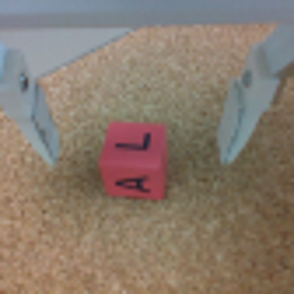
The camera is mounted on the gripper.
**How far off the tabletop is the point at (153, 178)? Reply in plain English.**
Its height is 23 millimeters.

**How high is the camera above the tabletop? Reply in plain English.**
The camera is at 200 millimeters.

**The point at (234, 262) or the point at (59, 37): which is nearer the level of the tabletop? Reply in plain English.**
The point at (234, 262) is lower.

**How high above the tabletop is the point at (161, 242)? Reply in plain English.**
It's 0 millimeters up.

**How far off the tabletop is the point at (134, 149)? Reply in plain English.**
It's 34 millimeters up.

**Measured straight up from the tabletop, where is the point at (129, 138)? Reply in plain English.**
It's 34 millimeters up.

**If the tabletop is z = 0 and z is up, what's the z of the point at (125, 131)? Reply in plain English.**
It's 33 millimeters up.

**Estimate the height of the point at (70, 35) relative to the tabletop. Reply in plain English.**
Its height is 23 millimeters.

